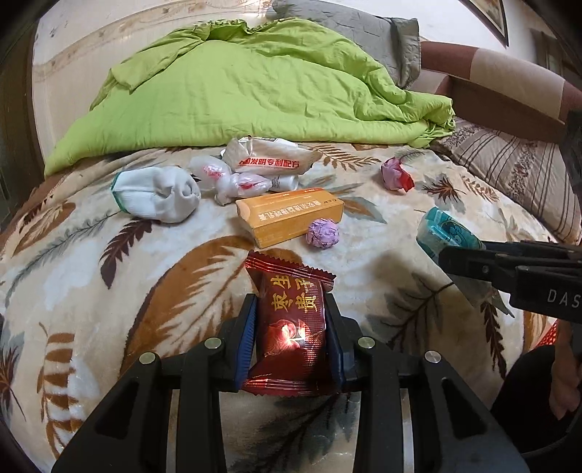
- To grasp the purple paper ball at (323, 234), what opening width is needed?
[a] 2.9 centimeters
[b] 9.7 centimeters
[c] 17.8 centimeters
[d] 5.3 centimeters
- [a] 2.9 centimeters
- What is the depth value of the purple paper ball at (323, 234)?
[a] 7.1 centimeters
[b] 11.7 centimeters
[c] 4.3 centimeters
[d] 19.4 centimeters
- [d] 19.4 centimeters
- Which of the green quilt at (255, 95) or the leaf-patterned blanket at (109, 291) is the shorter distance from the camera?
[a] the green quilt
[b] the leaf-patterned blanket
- [b] the leaf-patterned blanket
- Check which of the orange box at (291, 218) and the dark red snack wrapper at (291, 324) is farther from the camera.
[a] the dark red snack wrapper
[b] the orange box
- [b] the orange box
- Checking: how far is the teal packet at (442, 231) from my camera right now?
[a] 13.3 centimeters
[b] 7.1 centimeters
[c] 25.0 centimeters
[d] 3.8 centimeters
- [a] 13.3 centimeters
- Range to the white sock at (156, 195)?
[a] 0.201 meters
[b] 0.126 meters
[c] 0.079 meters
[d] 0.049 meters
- [a] 0.201 meters
